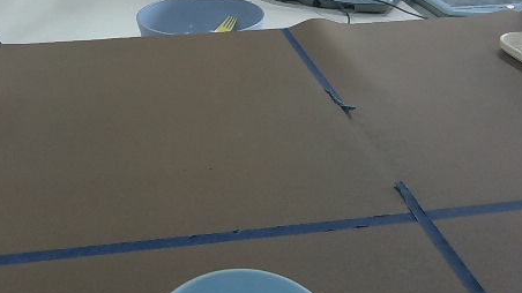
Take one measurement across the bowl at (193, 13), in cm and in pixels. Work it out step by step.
Physical span ≈ 19.5 cm
Opposite edges: (136, 18), (261, 10)
Span in the image = √((261 - 136)² + (18 - 10)²) = 125 px
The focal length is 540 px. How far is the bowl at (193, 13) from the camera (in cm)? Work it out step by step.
Distance from the camera = focal length · physical span / span in the image = 540 · 19.5 / 125 = 84.2 cm
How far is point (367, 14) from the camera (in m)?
1.092
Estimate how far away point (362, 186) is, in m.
0.421
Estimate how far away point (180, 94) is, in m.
0.568
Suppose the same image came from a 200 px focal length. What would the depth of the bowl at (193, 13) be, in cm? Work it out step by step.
Distance from the camera = focal length · physical span / span in the image = 200 · 19.5 / 125 = 31.2 cm
